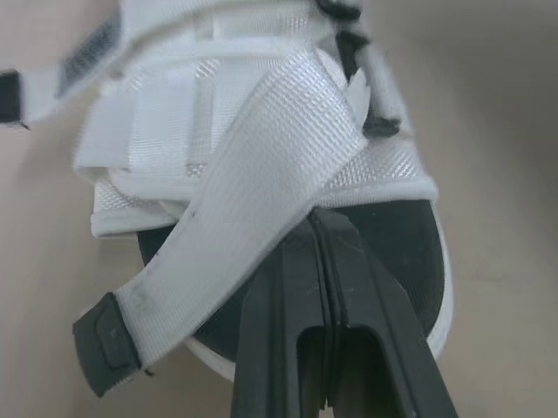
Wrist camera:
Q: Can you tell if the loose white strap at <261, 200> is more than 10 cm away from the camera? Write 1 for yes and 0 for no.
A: 0
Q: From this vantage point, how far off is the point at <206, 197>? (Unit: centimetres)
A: 8 cm
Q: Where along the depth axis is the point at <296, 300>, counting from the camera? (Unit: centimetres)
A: 6 cm
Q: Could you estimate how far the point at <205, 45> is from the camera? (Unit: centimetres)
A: 11 cm
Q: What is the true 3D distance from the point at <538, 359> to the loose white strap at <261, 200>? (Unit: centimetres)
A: 8 cm
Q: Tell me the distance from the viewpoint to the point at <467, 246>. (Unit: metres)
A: 0.11 m
